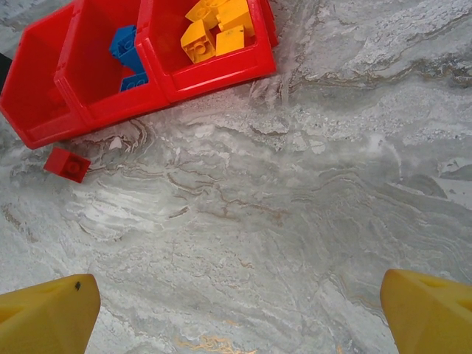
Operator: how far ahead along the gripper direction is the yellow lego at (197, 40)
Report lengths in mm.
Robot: About 285 millimeters.
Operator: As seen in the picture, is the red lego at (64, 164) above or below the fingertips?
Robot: In the picture, the red lego at (64, 164) is above the fingertips.
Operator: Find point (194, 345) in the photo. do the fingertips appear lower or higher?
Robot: The fingertips are higher in the photo.
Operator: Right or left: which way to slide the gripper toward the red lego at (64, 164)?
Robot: Pretty sure it's left.
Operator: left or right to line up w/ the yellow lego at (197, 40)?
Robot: From what I can see, left.
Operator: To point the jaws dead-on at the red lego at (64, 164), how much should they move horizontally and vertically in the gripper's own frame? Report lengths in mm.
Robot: You'd move 211 millimeters left and 62 millimeters down.
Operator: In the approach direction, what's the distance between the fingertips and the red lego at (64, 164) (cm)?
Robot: The red lego at (64, 164): 25.5 centimeters.
